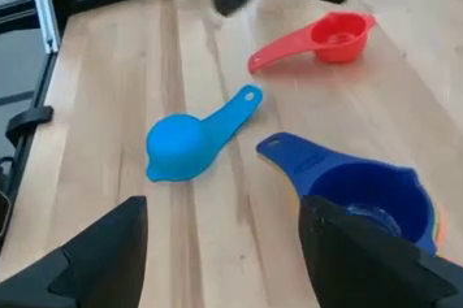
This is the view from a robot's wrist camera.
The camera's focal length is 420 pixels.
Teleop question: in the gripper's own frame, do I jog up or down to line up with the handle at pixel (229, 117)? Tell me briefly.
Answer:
Move the gripper down.
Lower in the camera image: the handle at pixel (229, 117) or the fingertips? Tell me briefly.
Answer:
In the camera image, the fingertips appear lower than the handle at pixel (229, 117).
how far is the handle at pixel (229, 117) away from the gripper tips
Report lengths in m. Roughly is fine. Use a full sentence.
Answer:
The Euclidean distance from the gripper fingertips to the handle at pixel (229, 117) is 0.31 metres.
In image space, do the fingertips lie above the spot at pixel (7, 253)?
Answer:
Yes.
